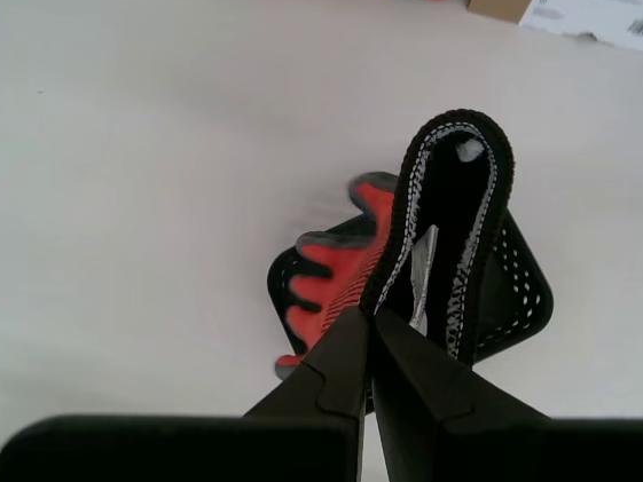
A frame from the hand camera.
Operator: Guess how far point 103,182 is from the lens.
Robot: 41.5cm
Operator: Taking depth into account, what's the distance between point 103,182 and point 580,407?
Robot: 45.9cm
Operator: At what distance from the camera does point 92,167 appear?
Robot: 41.8cm
